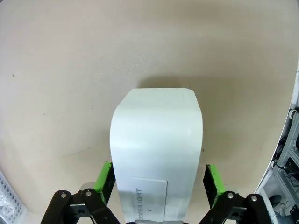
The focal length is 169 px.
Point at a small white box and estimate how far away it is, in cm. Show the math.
Position in the image: (156, 140)
Endpoints: (111, 154), (200, 154)
Size in pixels = 200 - 111 = 89 px
Actual size ≈ 5.1 cm
Depth = focal length × actual size / size in pixels = 169 × 5.1 / 89 = 9.7 cm
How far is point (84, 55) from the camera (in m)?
0.14
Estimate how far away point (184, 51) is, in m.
0.13
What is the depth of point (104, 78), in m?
0.14
